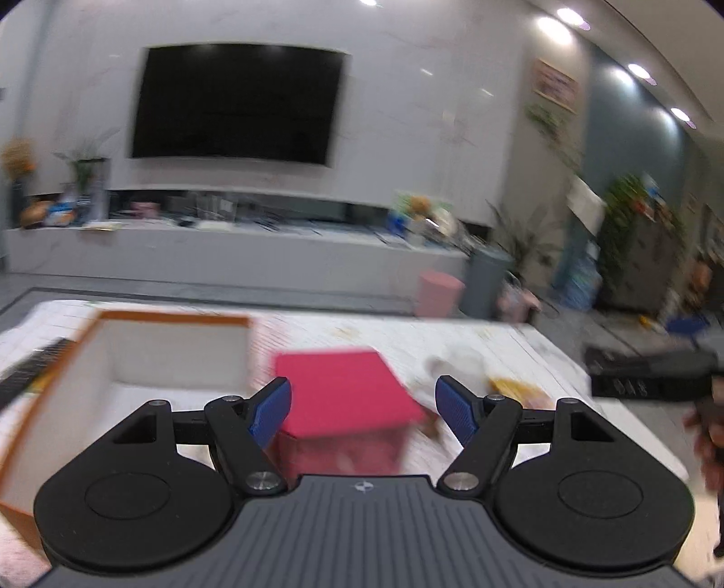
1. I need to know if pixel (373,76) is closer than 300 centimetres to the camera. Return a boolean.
True
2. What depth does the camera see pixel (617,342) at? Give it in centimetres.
185.2
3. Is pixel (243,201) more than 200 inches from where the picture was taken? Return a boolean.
False
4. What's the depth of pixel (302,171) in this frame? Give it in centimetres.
178.1
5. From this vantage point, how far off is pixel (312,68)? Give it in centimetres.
145.2
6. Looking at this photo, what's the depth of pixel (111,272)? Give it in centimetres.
152.3
